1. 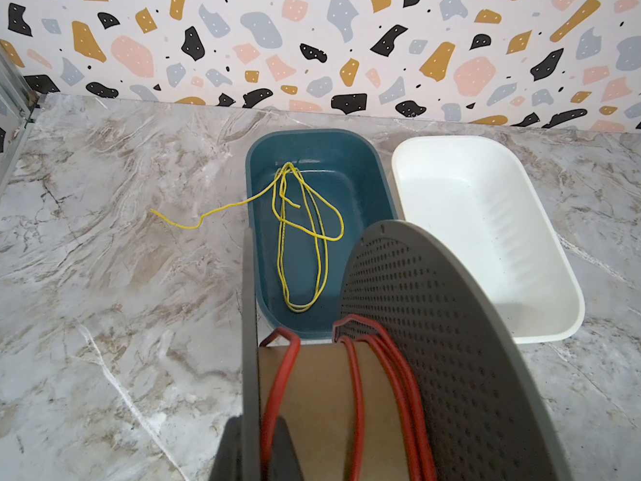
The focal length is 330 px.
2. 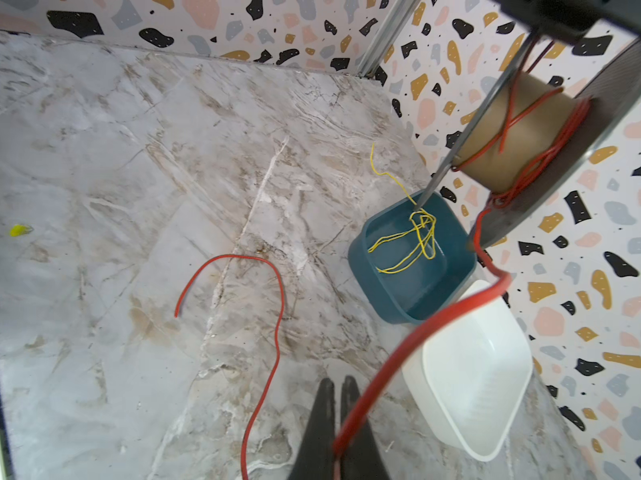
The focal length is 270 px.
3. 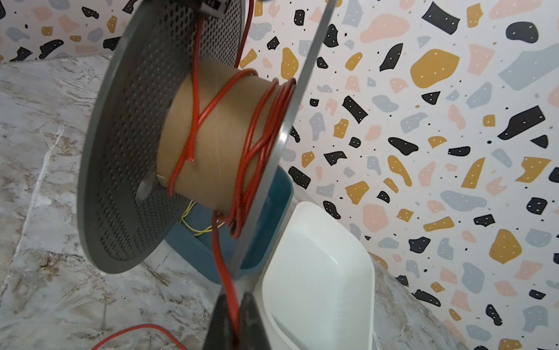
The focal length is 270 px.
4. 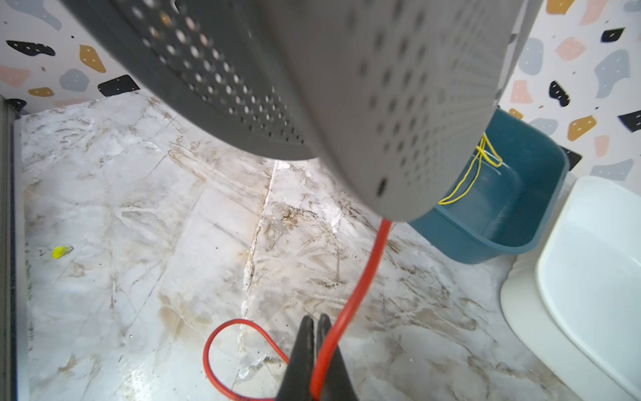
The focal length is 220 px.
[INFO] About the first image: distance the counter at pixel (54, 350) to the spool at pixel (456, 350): 391 millimeters
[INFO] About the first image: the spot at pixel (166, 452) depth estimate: 290 millimeters
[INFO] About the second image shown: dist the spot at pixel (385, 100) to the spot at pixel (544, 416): 719 millimeters
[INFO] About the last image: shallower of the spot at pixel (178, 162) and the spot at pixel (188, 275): The spot at pixel (188, 275)
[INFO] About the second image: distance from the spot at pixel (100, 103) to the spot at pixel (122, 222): 158 millimeters
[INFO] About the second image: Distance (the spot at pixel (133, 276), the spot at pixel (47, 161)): 149 millimeters
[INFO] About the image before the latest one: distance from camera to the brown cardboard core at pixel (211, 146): 146 millimeters
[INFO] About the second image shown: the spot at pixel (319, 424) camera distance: 73 millimeters
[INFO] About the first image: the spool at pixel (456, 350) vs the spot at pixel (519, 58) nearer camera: The spool at pixel (456, 350)
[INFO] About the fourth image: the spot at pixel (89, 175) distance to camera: 280 millimeters
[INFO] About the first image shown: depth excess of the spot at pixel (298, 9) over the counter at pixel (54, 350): 122 millimeters
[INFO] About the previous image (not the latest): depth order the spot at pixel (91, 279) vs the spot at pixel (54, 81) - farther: The spot at pixel (54, 81)
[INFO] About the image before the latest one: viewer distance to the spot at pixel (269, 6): 543 millimeters
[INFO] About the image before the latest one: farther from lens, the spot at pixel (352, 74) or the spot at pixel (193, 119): The spot at pixel (352, 74)
